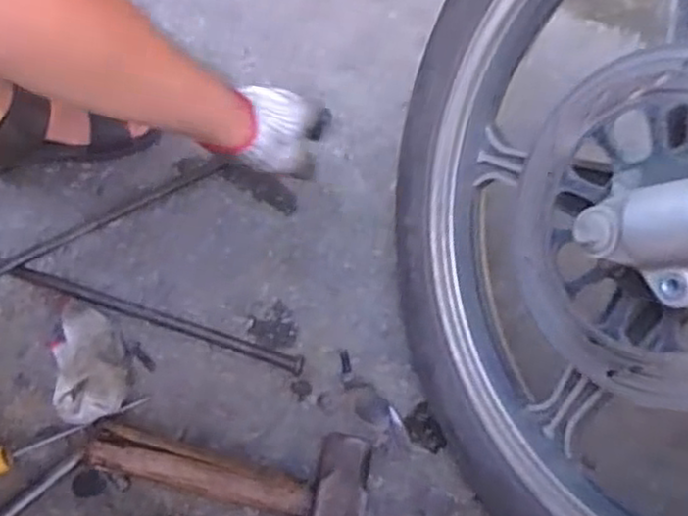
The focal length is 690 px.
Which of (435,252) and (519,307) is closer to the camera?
(435,252)

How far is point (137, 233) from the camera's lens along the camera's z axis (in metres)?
0.72

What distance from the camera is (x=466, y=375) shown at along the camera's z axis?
0.64 m

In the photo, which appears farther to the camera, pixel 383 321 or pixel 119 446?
pixel 383 321

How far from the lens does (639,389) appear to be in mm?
459

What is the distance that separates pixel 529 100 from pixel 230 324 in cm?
50.0

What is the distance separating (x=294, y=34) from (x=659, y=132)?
1.756ft

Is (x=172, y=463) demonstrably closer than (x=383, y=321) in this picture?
Yes

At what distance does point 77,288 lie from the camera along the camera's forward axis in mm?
681

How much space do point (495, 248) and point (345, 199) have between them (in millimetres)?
170

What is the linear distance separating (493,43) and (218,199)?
330mm

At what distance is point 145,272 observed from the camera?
70.8 cm

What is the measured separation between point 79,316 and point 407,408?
0.33m

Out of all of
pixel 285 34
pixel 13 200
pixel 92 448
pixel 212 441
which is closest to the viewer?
pixel 92 448

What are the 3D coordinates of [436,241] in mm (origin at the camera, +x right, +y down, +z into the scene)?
(83, -16, 655)

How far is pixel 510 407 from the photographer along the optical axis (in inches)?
23.76

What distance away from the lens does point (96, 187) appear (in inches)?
29.01

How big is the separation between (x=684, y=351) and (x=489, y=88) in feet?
0.91

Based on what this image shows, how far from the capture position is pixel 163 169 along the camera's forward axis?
2.508 feet

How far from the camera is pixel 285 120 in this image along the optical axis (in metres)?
0.55

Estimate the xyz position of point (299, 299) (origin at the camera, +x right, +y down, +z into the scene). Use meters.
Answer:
(-0.049, 0.043, 0.721)

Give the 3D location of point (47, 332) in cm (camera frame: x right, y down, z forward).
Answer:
(-30.1, 7.6, 66.2)

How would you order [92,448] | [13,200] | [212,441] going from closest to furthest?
[92,448], [212,441], [13,200]
